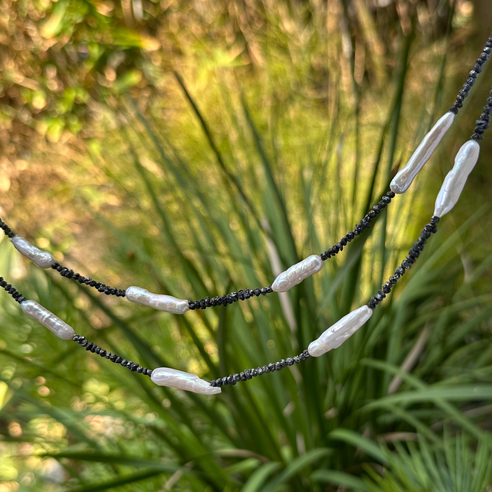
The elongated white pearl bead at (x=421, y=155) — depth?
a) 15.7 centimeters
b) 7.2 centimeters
a) 15.7 centimeters
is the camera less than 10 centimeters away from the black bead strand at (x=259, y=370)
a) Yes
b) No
b) No
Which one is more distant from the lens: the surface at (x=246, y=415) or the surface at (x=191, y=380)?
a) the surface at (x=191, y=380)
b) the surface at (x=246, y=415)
b) the surface at (x=246, y=415)
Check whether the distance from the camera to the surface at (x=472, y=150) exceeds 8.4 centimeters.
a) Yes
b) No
a) Yes
